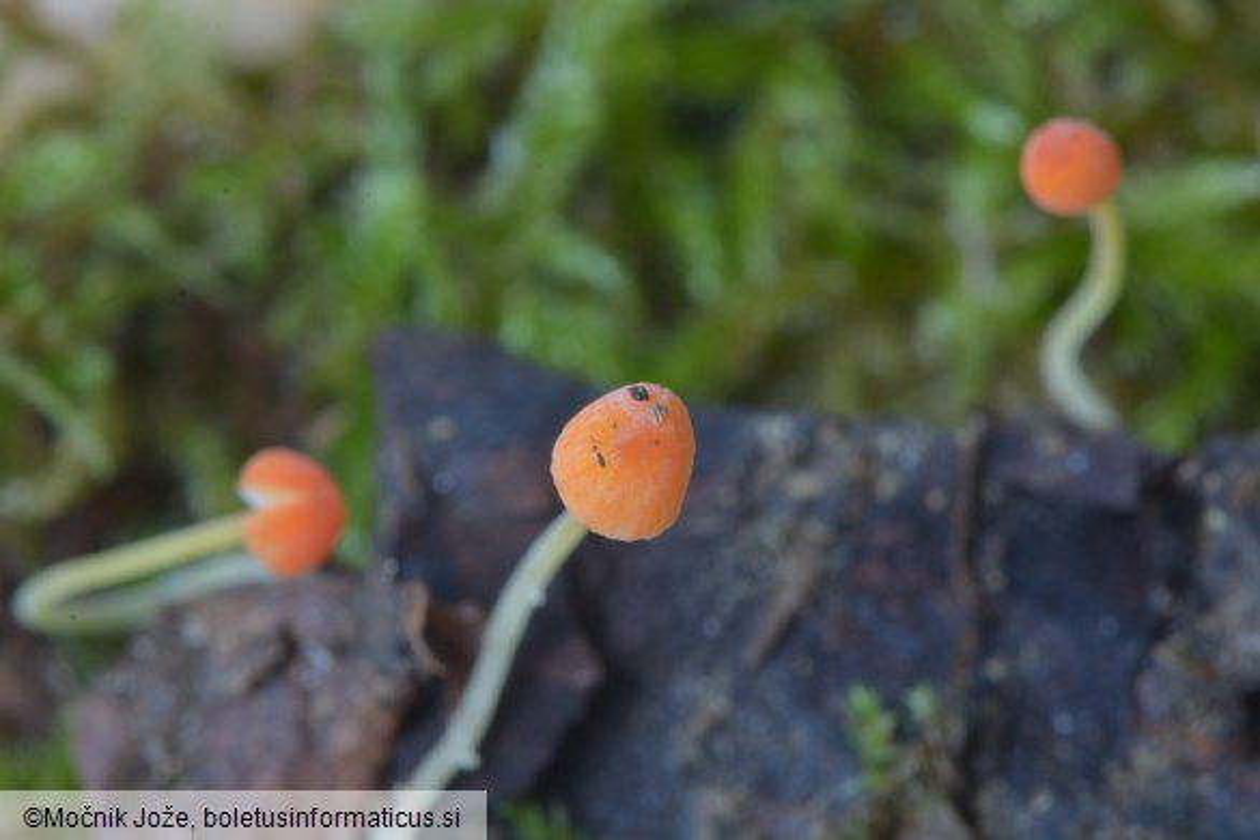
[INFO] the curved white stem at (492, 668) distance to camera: 12.3 centimetres
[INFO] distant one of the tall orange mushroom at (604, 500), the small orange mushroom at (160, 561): The small orange mushroom
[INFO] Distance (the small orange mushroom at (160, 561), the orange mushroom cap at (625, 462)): 3.8 centimetres
